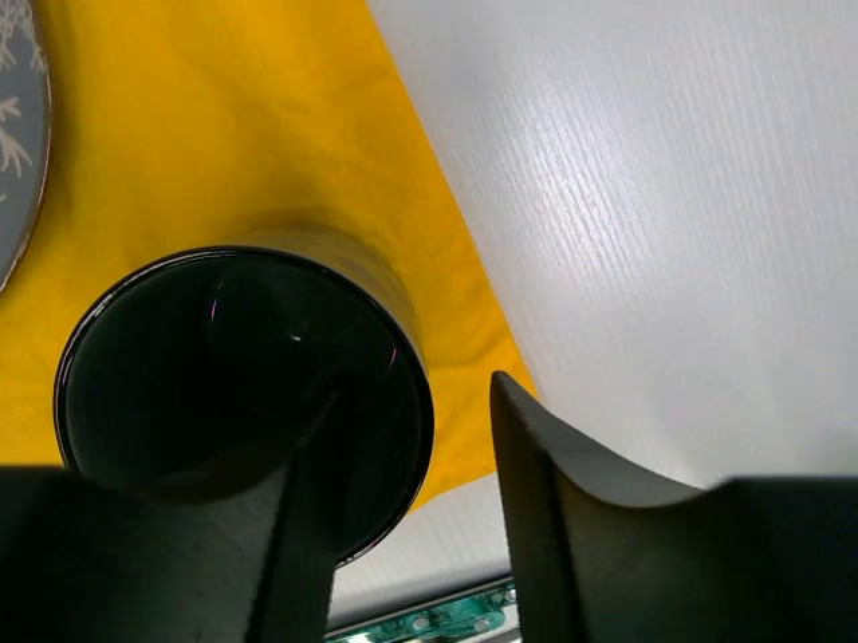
Question: Which side of the image would the plate at pixel (24,97) move toward on its way to the glossy dark handled mug, the left or the right?
Answer: right

Question: In camera terms, the target is the glossy dark handled mug at pixel (204,367): what left/right, up/down and forward/back move should the yellow cloth at pixel (216,121) make to get there? Answer in centimetres.
Answer: left: 0.5, down: 8.6 and forward: 0.3

Question: Taking the plate at pixel (24,97) as the starting point, is the glossy dark handled mug up or down in the frame?
Answer: down

Question: Would the fingertips end up short of the plate at pixel (24,97) if the gripper moved forward exactly 17 centimetres? Return a boolean.
Answer: false

